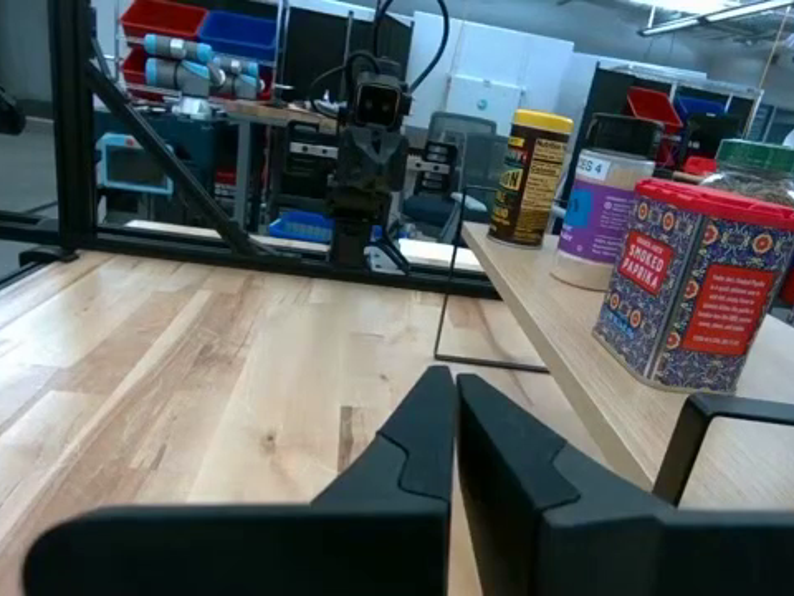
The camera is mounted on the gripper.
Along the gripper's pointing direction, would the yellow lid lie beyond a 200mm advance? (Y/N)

Y.

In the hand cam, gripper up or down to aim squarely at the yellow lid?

Up.

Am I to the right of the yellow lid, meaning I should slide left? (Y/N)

N.

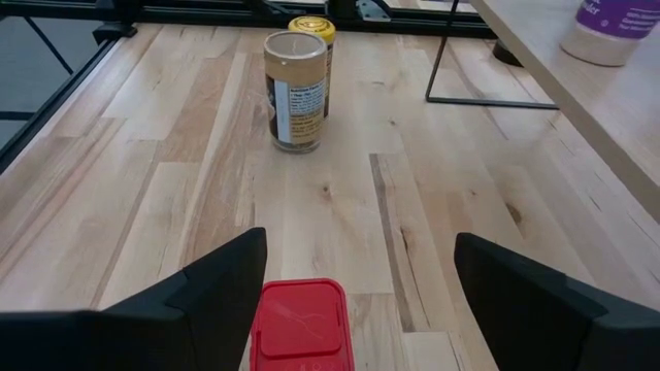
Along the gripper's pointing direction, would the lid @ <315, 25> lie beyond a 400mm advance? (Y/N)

N.

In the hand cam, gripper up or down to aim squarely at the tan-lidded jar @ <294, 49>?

Up.

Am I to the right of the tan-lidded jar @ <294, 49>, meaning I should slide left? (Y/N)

Y.

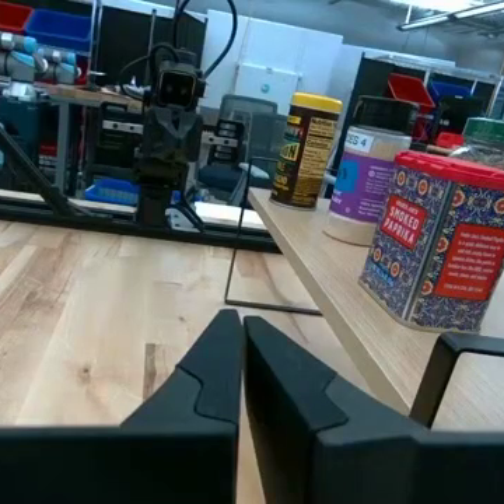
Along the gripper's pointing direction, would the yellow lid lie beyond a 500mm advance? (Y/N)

N.

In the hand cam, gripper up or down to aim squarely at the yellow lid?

Up.

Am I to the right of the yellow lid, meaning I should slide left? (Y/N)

N.

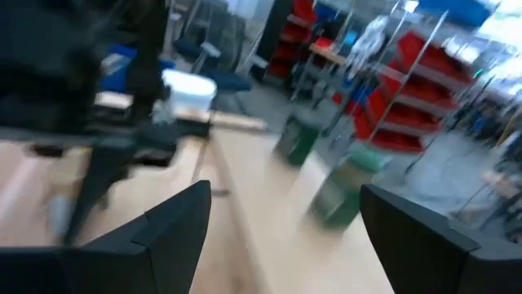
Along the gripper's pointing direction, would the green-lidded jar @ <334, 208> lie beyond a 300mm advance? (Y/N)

N.

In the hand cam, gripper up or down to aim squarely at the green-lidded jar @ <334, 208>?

Down.

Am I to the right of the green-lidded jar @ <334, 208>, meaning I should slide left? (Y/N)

N.

